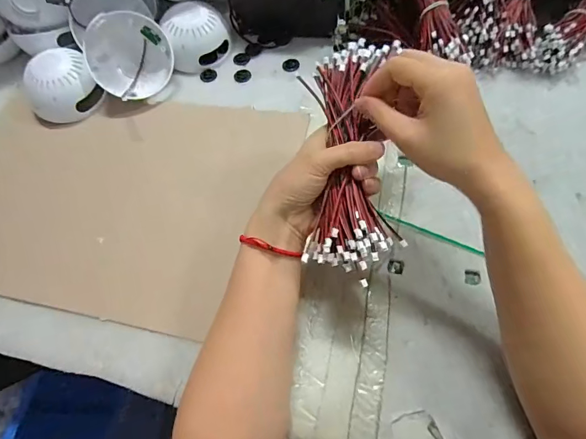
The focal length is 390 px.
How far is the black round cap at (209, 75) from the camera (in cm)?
60.4
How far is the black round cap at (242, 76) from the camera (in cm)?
59.5
